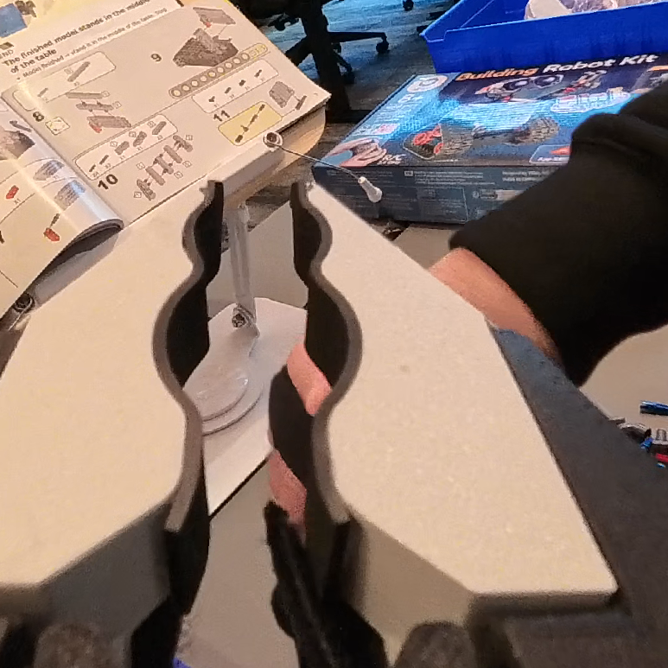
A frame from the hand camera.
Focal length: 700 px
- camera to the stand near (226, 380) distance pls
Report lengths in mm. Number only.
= 538
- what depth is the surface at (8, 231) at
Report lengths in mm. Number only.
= 355
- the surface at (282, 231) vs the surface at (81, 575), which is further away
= surface at (282, 231)
